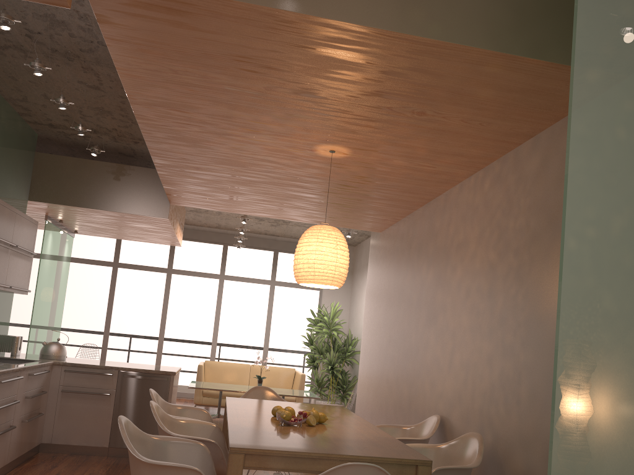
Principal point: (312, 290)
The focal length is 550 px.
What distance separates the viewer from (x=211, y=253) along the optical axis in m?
10.9

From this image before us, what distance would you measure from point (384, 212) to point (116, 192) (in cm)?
312

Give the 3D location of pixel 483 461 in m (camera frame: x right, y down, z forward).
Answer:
(1.15, 1.15, 3.67)

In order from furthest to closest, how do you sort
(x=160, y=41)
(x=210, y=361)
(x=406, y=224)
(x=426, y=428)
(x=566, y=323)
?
1. (x=210, y=361)
2. (x=406, y=224)
3. (x=426, y=428)
4. (x=160, y=41)
5. (x=566, y=323)

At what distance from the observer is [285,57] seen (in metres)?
2.83

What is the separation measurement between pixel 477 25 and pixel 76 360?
5.11 metres

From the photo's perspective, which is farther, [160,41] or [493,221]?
[493,221]

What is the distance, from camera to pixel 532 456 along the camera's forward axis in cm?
312

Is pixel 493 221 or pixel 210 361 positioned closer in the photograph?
pixel 493 221

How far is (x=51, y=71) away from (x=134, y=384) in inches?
118

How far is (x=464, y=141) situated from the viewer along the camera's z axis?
3.70 metres

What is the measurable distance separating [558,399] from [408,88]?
7.12 feet

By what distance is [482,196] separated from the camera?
163 inches

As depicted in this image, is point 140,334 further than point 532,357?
Yes

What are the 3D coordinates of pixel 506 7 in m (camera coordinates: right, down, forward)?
(0.92, -1.35, 2.60)

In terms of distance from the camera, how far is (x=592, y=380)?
1375mm

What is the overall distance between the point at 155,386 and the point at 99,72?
9.83 ft

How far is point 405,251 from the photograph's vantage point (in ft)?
19.1

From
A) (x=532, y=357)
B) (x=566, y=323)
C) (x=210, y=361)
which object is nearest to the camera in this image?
(x=566, y=323)

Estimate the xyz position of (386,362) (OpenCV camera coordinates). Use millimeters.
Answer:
(810, 790, 6020)

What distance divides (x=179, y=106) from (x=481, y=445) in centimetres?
292

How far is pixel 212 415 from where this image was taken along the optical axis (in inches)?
319

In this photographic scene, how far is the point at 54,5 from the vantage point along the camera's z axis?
225 centimetres
